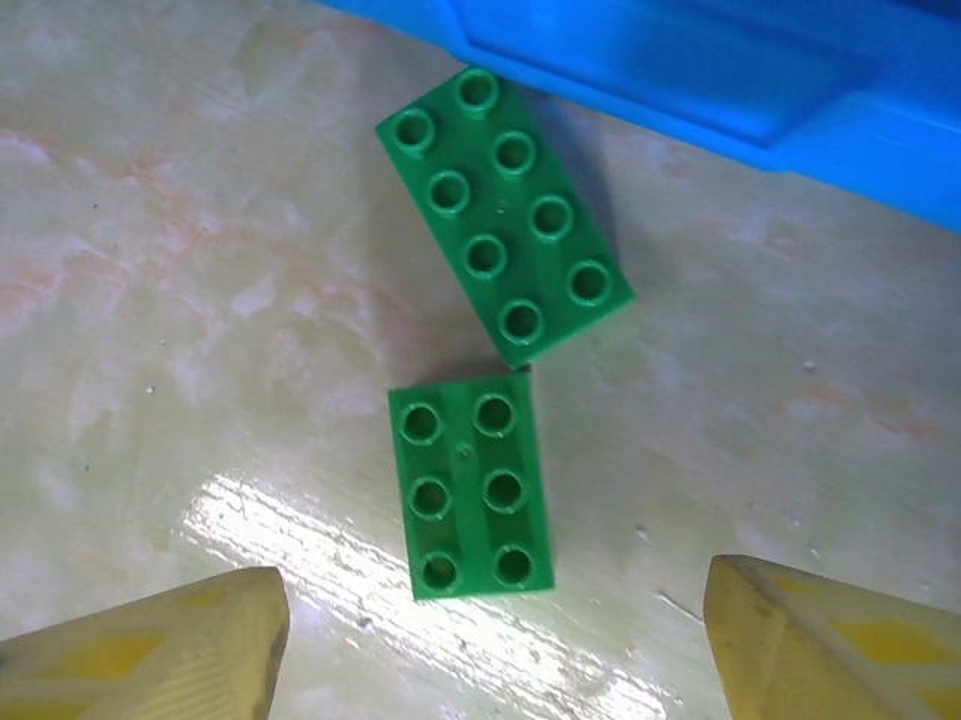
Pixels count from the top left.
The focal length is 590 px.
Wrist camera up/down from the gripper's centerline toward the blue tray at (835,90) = up
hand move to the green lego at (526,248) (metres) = right: 0.007; up: 0.041; forward: 0.056
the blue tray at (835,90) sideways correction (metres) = right: 0.052
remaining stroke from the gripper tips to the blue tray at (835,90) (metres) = 0.029
